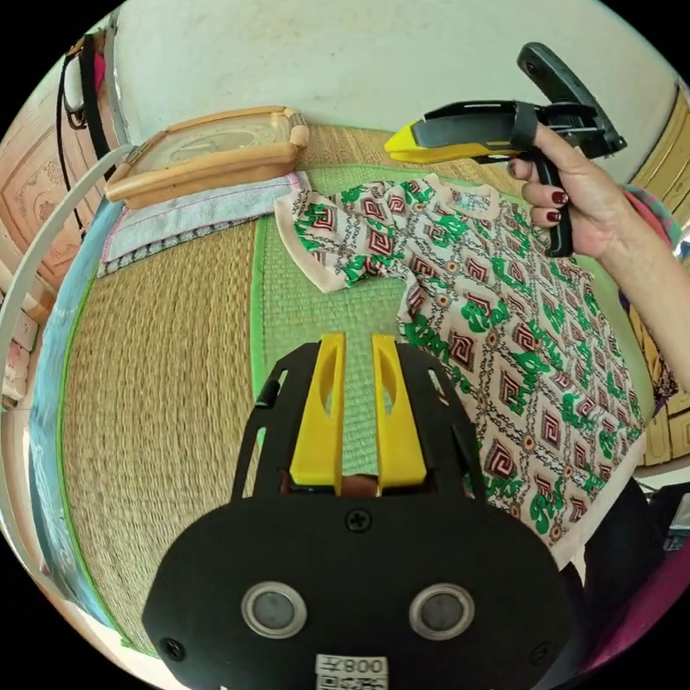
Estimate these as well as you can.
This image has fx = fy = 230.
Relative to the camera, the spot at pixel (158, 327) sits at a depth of 270 mm.
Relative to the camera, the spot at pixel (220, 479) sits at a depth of 215 mm.
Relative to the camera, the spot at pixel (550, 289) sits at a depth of 382 mm.
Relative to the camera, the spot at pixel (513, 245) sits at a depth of 417 mm.
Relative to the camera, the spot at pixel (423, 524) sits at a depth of 44 mm.
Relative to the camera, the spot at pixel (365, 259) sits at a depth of 327 mm.
